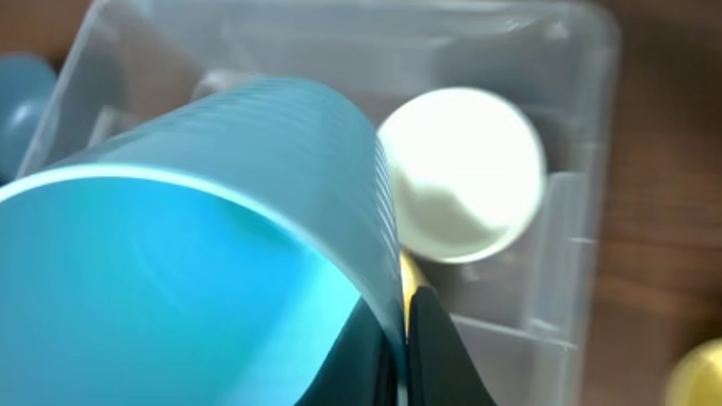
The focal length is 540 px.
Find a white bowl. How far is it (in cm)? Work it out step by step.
Position in the image: (463, 148)
Endpoints: (449, 89), (484, 257)
Apparent size = sqrt((484 - 449)^2 + (257 - 89)^2) = 172 px
Real size: about 11.8 cm
Distance = focal length * real size / apparent size = 540 * 11.8 / 172 = 37.0 cm
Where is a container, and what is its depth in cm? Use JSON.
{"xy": [175, 40], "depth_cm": 46.6}
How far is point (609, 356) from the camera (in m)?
0.36
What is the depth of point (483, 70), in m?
0.40
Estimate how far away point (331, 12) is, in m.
0.38
